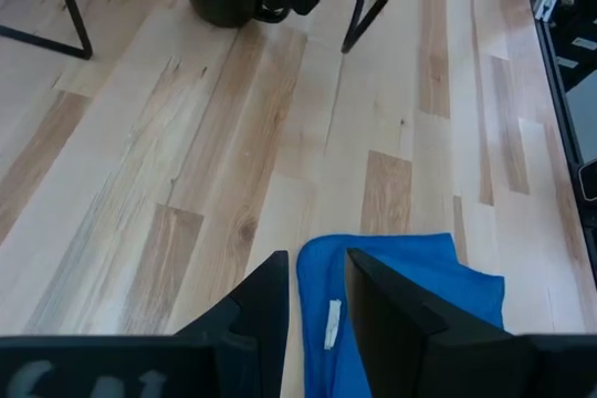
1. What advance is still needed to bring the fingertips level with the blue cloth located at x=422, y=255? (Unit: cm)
17.8 cm
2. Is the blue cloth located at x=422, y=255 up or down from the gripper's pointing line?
down
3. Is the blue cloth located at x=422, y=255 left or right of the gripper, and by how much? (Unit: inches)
4.4 in to the right
